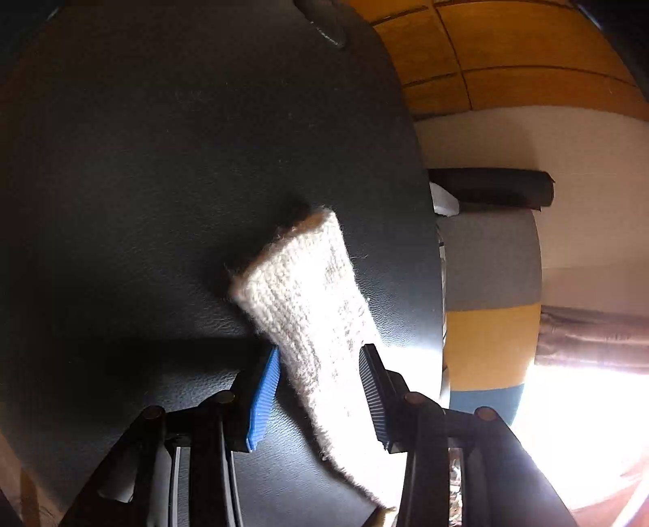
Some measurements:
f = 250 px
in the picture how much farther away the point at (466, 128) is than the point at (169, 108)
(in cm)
It's 77.9 centimeters deeper.
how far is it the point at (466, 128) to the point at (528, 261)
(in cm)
About 67.6 centimeters.
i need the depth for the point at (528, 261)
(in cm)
The camera is 71.0 centimeters from the point at (528, 261).
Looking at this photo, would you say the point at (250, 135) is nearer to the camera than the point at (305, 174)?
Yes.
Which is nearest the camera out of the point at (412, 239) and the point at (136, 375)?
The point at (136, 375) is closer.
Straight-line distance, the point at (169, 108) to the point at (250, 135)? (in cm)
They're about 5.1 centimeters apart.
